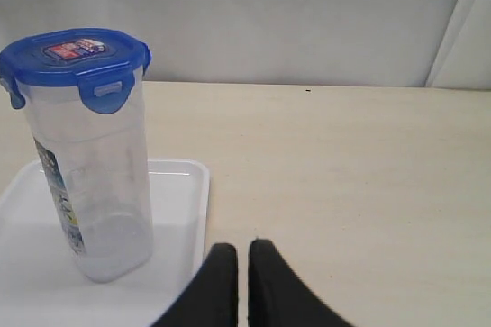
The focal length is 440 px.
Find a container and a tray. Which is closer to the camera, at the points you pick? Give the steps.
Container: pixel (75, 79), depth ≈ 23.7 cm
Tray: pixel (24, 322), depth ≈ 32.8 cm
Comparison: 23.7 < 32.8
Closer to the camera: container
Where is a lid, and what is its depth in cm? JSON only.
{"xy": [95, 59], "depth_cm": 25.4}
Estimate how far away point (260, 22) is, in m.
0.637
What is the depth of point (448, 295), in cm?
35.8
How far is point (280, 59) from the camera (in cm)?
66.9
